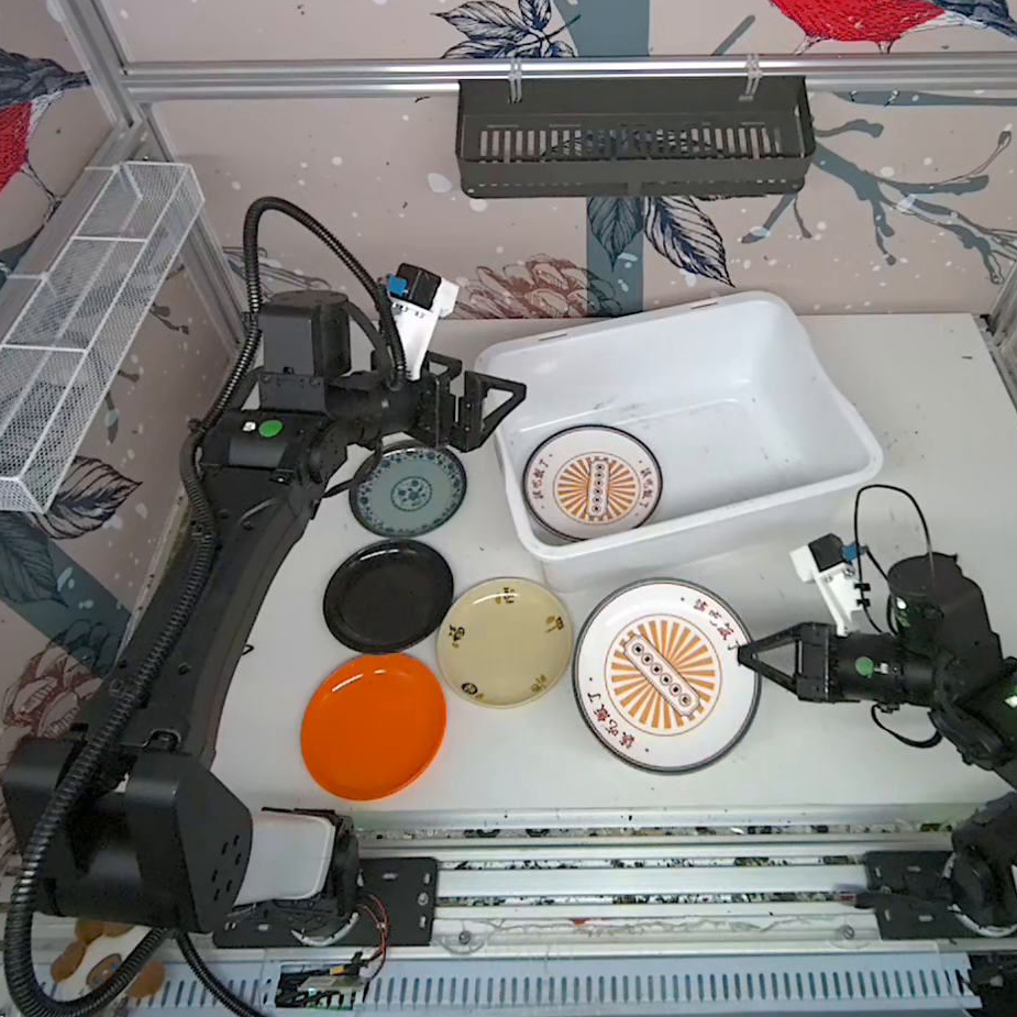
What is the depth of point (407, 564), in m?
0.954
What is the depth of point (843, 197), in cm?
111.1
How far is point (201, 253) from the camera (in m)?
1.129
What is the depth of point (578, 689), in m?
0.755
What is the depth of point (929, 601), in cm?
62.0
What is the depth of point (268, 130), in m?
1.018
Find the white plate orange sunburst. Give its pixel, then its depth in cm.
(574, 520), 100.3 cm
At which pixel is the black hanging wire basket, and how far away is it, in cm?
(749, 136), 95.4 cm
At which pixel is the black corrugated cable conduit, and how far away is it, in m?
(141, 703), 0.421 m
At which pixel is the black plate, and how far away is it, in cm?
(378, 597), 92.8 cm
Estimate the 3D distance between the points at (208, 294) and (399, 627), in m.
0.610
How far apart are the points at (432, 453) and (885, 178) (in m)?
0.721
